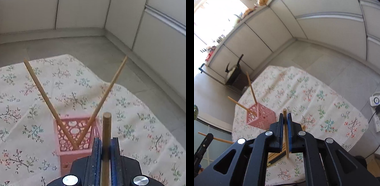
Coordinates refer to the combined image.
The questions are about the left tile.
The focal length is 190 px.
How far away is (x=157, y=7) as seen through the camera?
3.083 feet

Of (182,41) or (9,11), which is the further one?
(9,11)

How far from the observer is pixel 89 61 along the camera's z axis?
3.953 ft

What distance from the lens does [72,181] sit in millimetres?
76

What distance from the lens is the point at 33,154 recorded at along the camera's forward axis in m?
0.361

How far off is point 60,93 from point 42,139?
145mm

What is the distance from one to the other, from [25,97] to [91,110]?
17.6 cm

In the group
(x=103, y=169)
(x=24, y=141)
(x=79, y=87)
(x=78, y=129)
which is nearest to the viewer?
(x=103, y=169)

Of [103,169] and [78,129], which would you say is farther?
[78,129]

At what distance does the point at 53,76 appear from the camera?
1.833 ft

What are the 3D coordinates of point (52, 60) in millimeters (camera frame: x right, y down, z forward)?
(-134, -106, 615)

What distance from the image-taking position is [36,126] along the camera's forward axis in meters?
0.412

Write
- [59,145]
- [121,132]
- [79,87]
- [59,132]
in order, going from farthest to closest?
[79,87]
[121,132]
[59,132]
[59,145]

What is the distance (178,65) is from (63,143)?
31.24 inches

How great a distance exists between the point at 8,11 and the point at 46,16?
0.268 m

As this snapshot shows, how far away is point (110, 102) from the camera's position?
52.2 cm

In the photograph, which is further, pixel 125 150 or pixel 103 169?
pixel 125 150

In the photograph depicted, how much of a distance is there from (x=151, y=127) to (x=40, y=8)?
1069 millimetres

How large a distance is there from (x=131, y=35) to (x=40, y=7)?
0.631 metres

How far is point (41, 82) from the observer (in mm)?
530

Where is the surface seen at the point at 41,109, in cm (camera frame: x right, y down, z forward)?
(-12.4, 3.8, 44.8)

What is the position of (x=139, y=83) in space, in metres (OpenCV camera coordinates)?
(0.274, -0.057, 1.097)

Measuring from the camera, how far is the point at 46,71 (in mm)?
567
